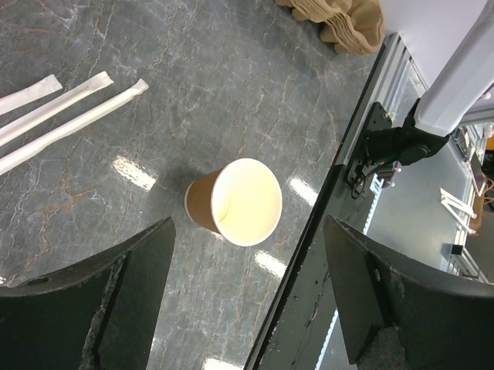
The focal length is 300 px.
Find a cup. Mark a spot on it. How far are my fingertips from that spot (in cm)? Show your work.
Where the fingertips would meet: pixel (248, 223), depth ≈ 14.9 cm
Cup: pixel (235, 202), depth ≈ 38.6 cm
Ahead = object depth - fingertip depth = 38.6 - 14.9 = 23.7 cm
Right of the fingertips ≈ -1.8 cm
Down from the fingertips ≈ 0.2 cm
Distance = √(ahead² + right² + down²) = √(23.7² + (-1.8)² + 0.2²) = 23.8 cm
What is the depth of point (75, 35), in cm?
30.0
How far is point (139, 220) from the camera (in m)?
0.332
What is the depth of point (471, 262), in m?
0.842
